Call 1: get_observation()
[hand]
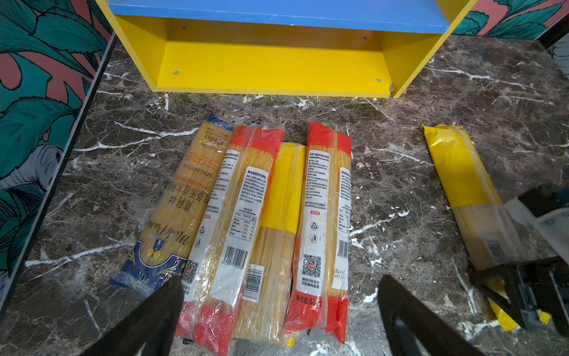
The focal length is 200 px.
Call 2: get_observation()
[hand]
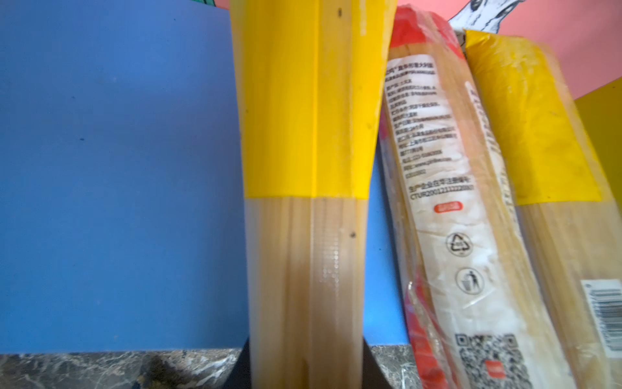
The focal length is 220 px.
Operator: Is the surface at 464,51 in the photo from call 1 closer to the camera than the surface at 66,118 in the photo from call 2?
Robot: no
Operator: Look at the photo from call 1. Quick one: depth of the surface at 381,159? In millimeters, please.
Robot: 371
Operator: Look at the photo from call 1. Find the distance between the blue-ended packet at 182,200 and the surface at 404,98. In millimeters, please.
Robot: 479
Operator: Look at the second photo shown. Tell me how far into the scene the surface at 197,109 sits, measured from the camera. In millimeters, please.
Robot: 133
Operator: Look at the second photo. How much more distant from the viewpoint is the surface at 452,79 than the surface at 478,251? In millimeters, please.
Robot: 35
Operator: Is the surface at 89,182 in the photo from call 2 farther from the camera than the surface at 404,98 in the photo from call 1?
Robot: no
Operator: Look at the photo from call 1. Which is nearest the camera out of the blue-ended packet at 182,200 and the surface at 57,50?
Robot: blue-ended packet at 182,200
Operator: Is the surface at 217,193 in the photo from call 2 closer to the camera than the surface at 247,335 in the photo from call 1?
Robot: yes
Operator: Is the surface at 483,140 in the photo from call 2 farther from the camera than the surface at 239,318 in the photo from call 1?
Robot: no
